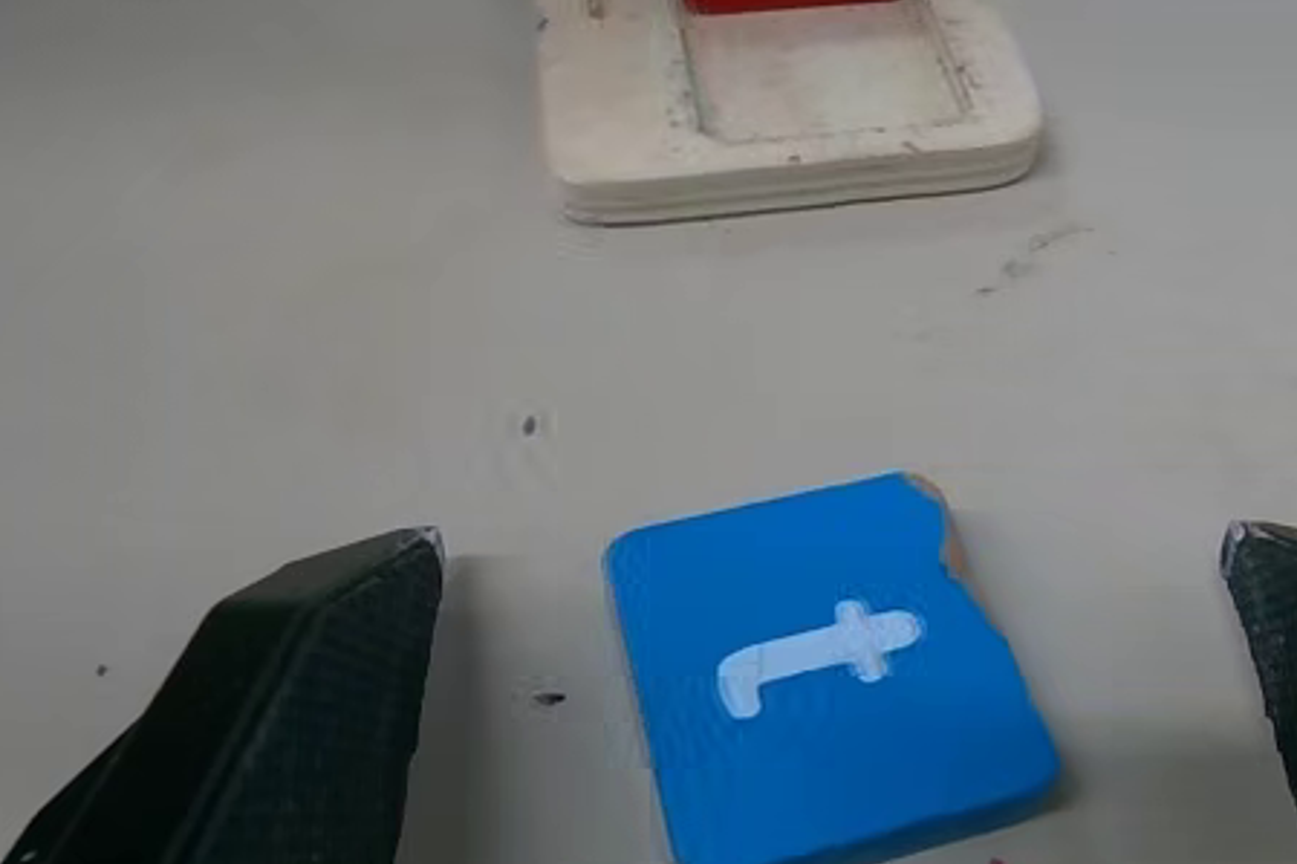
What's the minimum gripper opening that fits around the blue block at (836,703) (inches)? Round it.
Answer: Approximately 1 inch.
